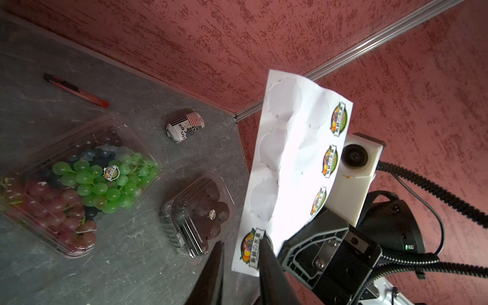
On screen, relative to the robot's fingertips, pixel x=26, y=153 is higher.
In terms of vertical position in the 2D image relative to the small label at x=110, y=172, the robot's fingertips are further down.
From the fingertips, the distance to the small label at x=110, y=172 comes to 28.1 cm.
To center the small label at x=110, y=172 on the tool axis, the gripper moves 21.3 cm to the left and 6.6 cm down.
